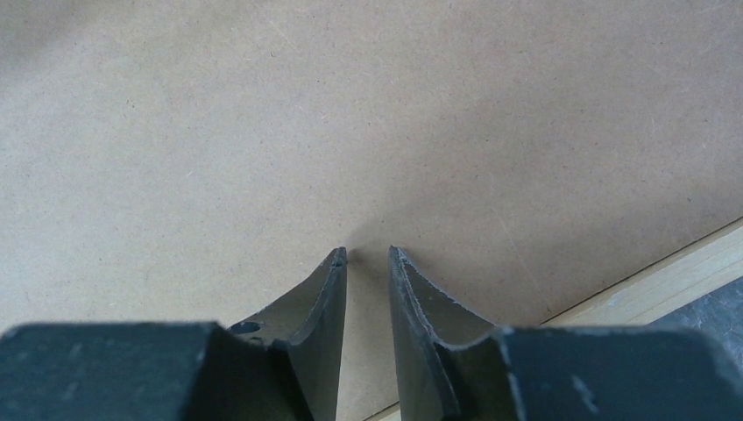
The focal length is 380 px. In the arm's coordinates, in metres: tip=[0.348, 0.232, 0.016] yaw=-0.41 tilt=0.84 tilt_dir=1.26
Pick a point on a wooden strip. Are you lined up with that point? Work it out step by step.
Wooden strip: pixel (703, 267)
Where the gripper would land if lowered vertically: (368, 252)
Error right in the image ≈ 0.123 m
Error up in the image ≈ -0.003 m
Image right, in the arm's axes = (cos(yaw), sin(yaw)) = (cos(-0.41), sin(-0.41)) = (0.917, -0.399)
Image up, in the arm's axes = (-sin(yaw), cos(yaw)) = (0.399, 0.917)
Move = error right × image right + error up × image up = 0.123 × (0.917, -0.399) + (-0.003) × (0.399, 0.917) = (0.112, -0.052) m
Target = tip + move = (0.348, 0.232) + (0.112, -0.052) = (0.460, 0.180) m
Distance to move = √(0.112² + (-0.052)²) = 0.123 m
Lined up (within 0.02 m)? 0.123 ≥ 0.02, so no
